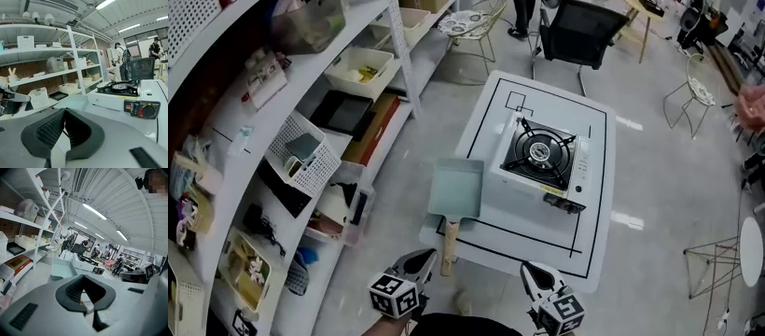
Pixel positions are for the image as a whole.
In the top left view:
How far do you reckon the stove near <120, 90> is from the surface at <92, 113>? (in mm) 179 millimeters.
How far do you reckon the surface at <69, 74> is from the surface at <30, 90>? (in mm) 1145 millimeters.
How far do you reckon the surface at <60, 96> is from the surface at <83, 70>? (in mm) 1568 millimeters.
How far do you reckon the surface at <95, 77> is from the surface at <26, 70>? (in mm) 1693 millimeters.
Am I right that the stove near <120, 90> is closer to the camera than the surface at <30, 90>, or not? Yes.
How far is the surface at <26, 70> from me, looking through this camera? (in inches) 43.8 inches.
